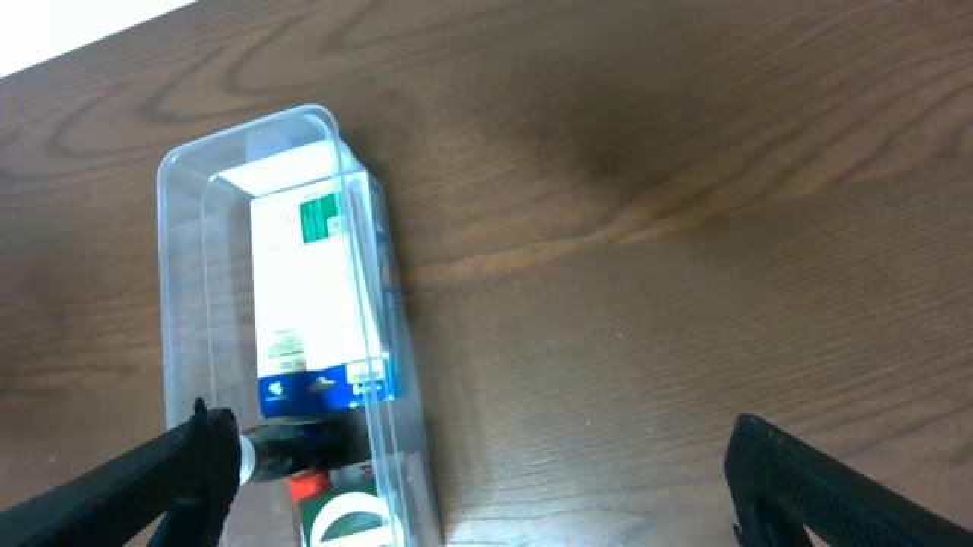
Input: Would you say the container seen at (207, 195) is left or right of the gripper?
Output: Left!
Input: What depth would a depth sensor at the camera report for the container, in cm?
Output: Depth: 35.6 cm.
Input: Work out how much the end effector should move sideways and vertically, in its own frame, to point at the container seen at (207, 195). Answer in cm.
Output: Shift 20.1 cm left and 2.6 cm down.
